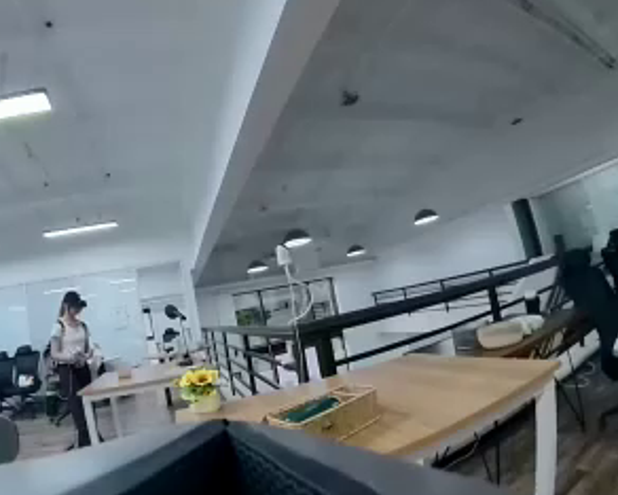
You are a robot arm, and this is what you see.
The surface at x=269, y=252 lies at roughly 6.88 m from the camera.
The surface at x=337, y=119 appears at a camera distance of 4.54 m.
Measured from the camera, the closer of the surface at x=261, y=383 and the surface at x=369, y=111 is the surface at x=261, y=383.
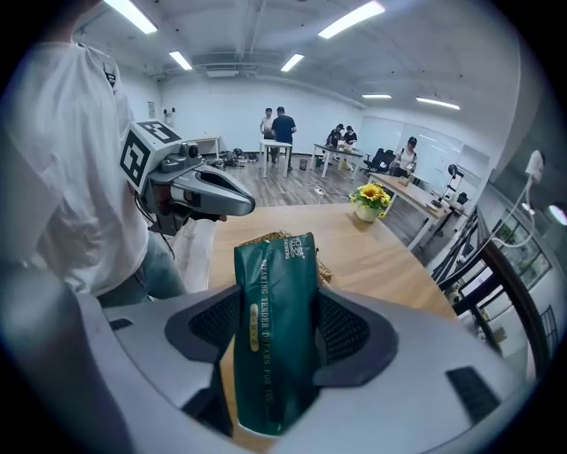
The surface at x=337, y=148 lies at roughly 3.31 m from the camera.
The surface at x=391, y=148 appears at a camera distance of 3.71 m.
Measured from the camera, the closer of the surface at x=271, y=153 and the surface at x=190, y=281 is the surface at x=190, y=281.
